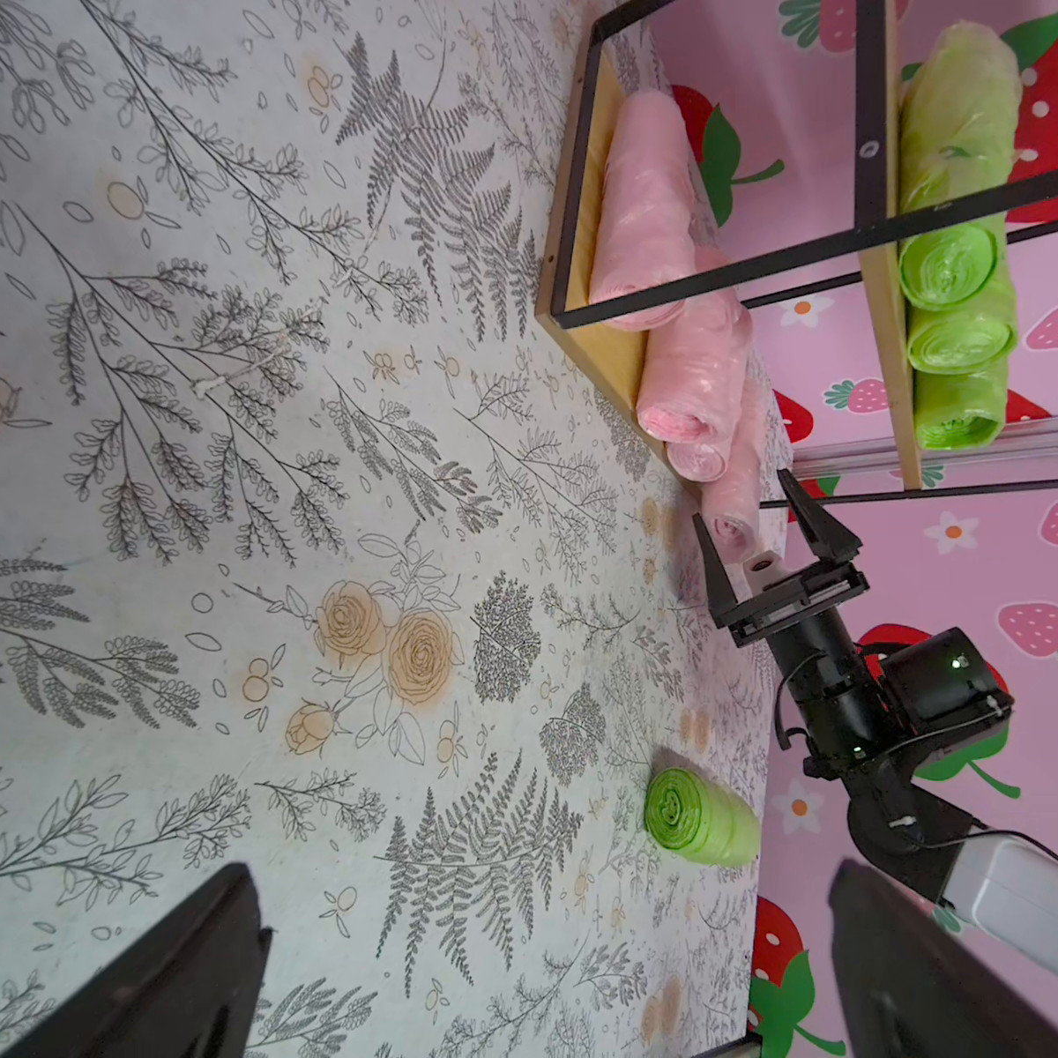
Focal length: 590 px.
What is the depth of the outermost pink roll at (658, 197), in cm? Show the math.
Actual size ≈ 5.5 cm
Opposite edges: (603, 197), (694, 197)
Size in pixels = 694 - 603 = 91 px
Distance from the camera = focal length × actual size / size in pixels = 590 × 5.5 / 91 = 35.7 cm
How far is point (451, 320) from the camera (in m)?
0.28
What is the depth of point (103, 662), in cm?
16.1
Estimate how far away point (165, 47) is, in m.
0.18
